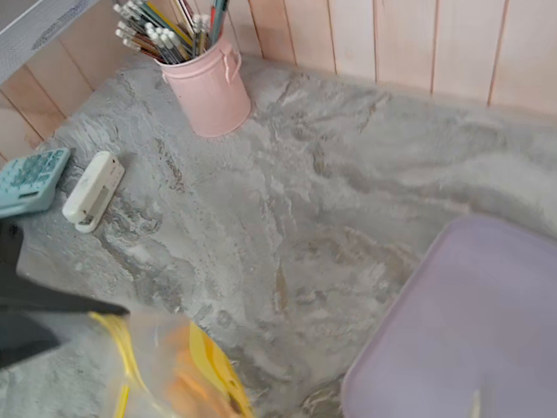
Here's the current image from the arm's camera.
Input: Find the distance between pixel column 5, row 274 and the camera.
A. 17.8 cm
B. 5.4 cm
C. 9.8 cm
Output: A.
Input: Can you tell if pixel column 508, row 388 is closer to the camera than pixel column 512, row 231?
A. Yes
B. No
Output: A.
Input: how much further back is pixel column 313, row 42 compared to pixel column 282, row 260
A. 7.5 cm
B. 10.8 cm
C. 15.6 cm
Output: C.
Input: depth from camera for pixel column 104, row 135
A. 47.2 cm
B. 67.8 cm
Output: B.
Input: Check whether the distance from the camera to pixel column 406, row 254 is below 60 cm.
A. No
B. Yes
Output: B.
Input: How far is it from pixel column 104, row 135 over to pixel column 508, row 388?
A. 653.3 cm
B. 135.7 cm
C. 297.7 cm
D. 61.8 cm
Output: D.
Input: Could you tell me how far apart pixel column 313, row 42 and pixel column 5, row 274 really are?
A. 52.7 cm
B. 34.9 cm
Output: A.
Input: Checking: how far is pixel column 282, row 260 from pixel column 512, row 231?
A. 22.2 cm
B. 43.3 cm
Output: A.
